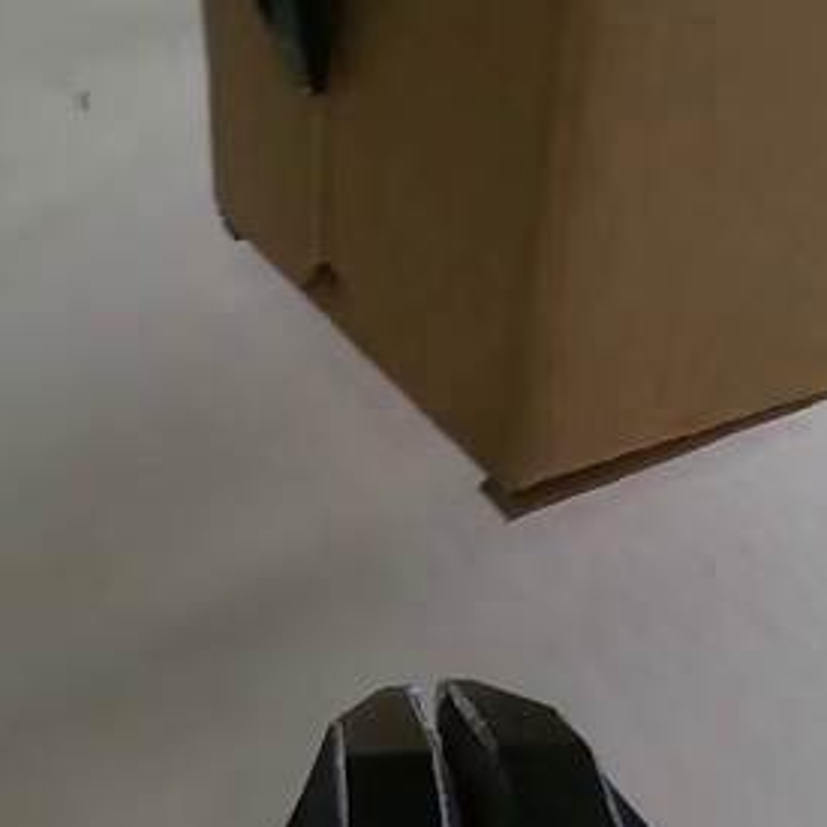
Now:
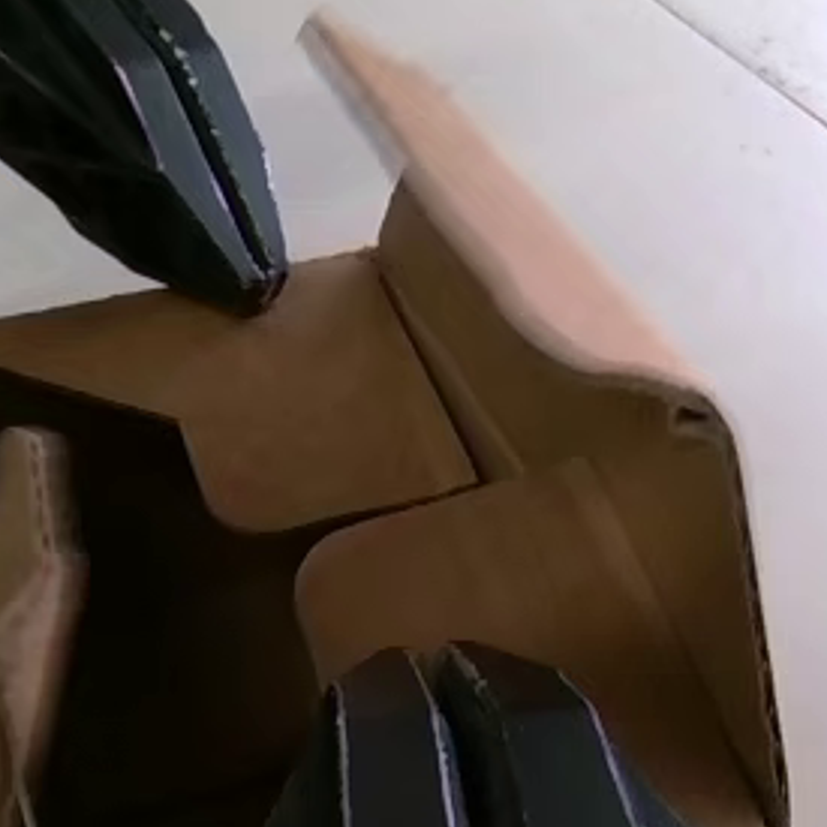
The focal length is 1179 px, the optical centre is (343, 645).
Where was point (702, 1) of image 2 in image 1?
out of view
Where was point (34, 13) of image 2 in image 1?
out of view
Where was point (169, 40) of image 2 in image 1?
out of view
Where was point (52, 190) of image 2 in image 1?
out of view
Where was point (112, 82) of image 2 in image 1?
out of view
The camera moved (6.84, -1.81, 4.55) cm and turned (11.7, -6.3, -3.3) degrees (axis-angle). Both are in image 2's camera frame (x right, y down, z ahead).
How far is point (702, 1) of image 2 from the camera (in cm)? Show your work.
Same point in image 1: out of view, so can't triangulate
Depth by eye ≈ 32.4 cm
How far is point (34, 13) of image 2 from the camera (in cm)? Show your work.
Same point in image 1: out of view, so can't triangulate
Depth by eye ≈ 14.9 cm
